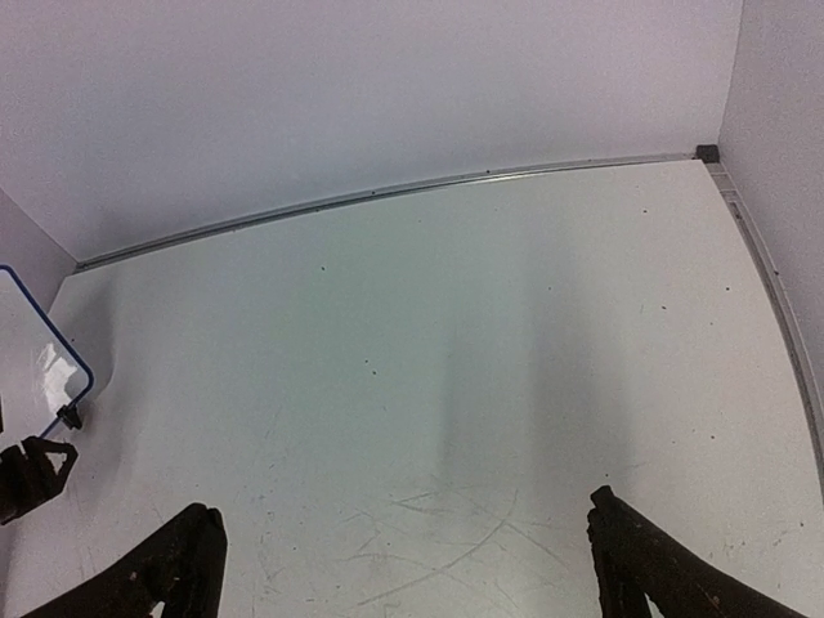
Figure out the distance from the fingertips to the whiteboard seen at (402, 385). I need it in millimeters. Distance is 305 mm.
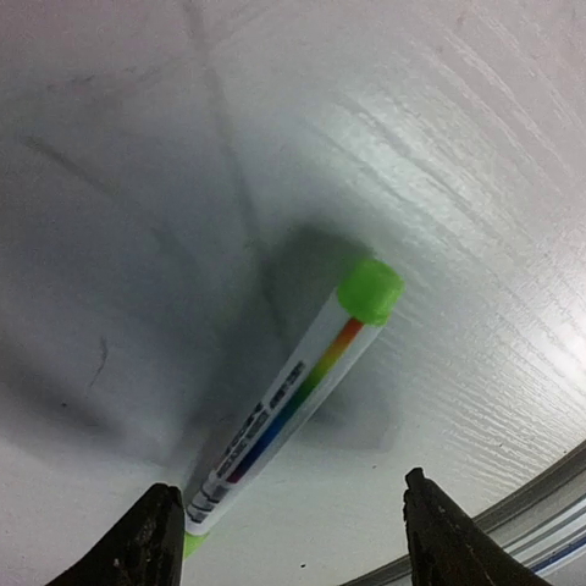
Figure out the distance from the fingertips to the green cap seen at (368, 293). I need it in millimeters. Distance is 56 mm.
